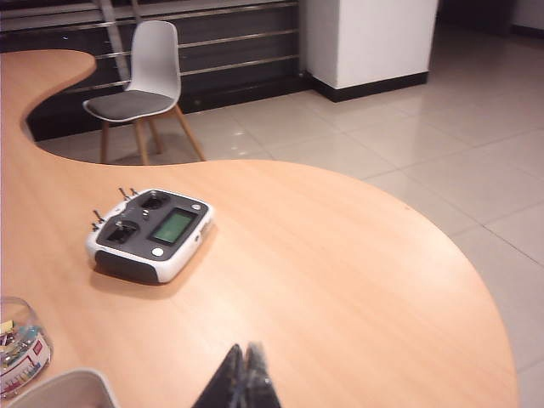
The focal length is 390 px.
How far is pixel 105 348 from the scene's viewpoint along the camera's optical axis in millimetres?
487

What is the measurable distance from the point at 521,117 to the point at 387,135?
1120 mm

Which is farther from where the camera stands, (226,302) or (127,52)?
(127,52)

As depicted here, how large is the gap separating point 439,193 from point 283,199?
1.71 meters

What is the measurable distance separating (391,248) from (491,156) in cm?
229.5

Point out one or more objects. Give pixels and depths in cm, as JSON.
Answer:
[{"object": "white chair", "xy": [144, 86], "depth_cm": 233.0}]

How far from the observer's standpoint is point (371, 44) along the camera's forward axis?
3341mm

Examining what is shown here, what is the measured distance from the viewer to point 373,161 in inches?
100.55

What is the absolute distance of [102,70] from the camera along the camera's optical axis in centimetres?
304.0

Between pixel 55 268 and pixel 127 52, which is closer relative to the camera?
pixel 55 268

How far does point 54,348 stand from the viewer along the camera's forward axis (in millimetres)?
489

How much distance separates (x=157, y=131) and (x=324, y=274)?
2.77m

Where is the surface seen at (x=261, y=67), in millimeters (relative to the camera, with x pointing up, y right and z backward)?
(1264, -145, -3621)

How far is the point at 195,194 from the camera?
30.73 inches

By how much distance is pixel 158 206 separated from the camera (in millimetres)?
654

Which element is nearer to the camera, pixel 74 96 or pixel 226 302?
pixel 226 302

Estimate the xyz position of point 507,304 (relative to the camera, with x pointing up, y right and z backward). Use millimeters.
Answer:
(-396, 893, -1507)

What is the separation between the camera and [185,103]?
3.40 meters
